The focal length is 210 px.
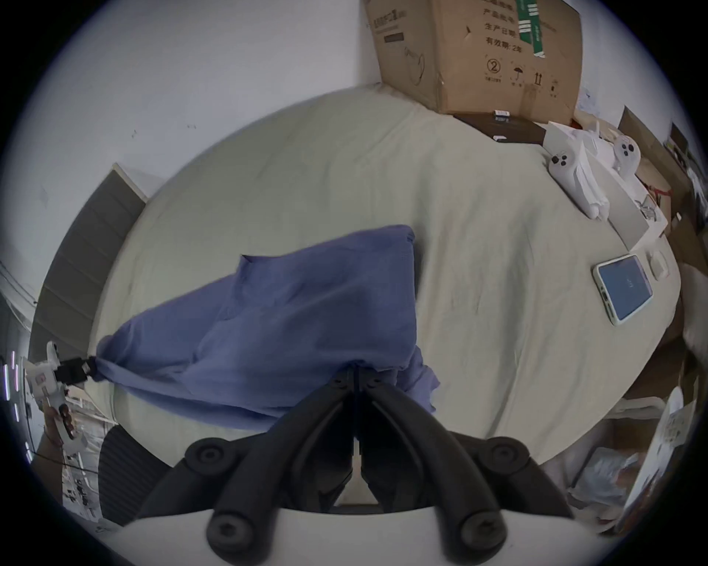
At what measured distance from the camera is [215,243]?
0.914 feet

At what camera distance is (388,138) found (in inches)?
12.33

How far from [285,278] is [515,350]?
220 mm

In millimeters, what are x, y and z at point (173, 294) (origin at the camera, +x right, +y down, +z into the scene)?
(-292, 19, 255)

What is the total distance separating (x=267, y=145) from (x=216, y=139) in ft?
2.167

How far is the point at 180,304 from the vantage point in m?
0.236

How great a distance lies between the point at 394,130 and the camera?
1.074 feet

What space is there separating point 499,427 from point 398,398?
0.384ft

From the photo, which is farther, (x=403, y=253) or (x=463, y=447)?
(x=403, y=253)

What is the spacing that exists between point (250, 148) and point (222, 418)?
2.059ft

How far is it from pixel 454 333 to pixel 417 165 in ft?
0.767

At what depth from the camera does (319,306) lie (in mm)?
170

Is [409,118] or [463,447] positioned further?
[409,118]

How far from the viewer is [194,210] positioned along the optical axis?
0.371m

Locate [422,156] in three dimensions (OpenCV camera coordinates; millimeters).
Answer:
(103, -192, 268)

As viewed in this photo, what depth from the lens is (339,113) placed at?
1.466 ft

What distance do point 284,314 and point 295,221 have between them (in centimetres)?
13.2

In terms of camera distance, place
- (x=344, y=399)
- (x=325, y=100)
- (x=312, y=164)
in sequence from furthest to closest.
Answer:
(x=325, y=100) → (x=312, y=164) → (x=344, y=399)

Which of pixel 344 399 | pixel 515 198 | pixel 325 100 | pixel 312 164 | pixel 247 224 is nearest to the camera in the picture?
pixel 344 399

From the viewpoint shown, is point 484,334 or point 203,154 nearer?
point 484,334

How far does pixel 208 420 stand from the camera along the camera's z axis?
5.99 inches

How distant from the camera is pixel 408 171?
0.255 meters

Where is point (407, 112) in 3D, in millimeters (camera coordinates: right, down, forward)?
(125, -396, 371)
